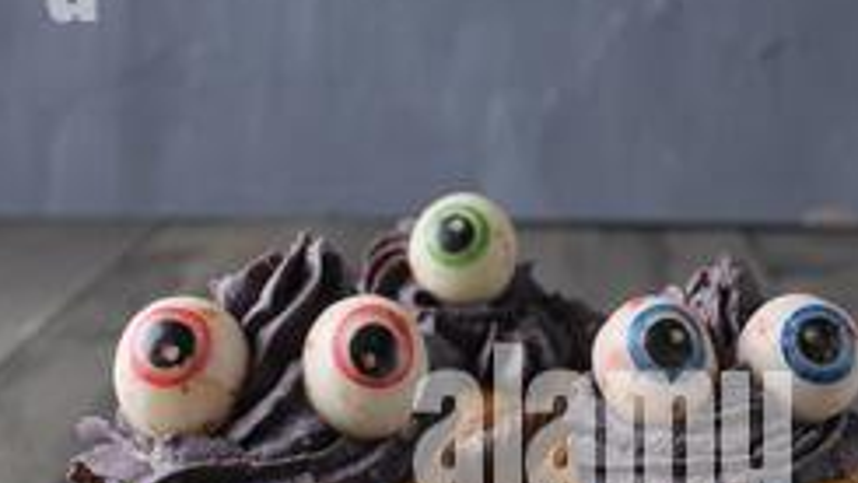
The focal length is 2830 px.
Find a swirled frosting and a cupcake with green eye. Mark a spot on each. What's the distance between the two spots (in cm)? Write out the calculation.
Swirled frosting: pixel (260, 425), depth ≈ 53.6 cm
Cupcake with green eye: pixel (481, 306), depth ≈ 63.5 cm
Offset across the image ≈ 4.7 cm
Depth offset = 63.5 - 53.6 = 9.9 cm
Straight-line distance = √(offset across the image² + depth offset²) = √(4.7² + 9.9²) = 11.0 cm
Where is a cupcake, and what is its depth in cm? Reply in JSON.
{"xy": [267, 467], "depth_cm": 53.2}
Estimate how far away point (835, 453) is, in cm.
55.5
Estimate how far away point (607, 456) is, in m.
0.556
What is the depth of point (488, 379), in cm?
62.6
